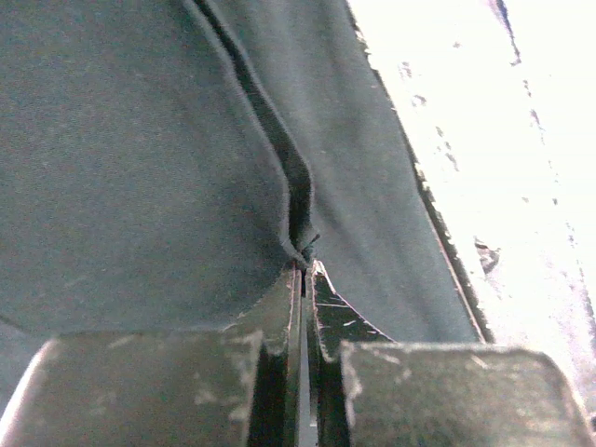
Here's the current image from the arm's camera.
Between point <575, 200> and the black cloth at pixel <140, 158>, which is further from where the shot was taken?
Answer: point <575, 200>
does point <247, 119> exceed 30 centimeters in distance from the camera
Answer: No
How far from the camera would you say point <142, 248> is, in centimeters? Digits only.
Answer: 17.2
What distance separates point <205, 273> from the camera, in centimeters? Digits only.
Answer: 18.2
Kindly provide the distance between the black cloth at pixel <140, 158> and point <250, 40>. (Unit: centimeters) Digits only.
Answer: 6.9
